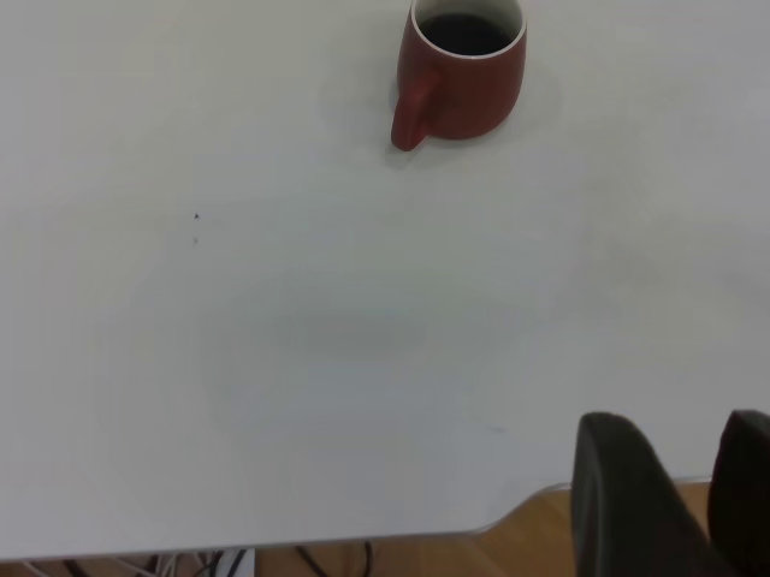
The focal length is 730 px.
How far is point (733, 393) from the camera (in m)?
0.485
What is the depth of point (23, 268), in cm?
52.1
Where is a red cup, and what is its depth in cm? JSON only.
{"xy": [465, 73], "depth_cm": 50.1}
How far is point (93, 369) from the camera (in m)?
0.489
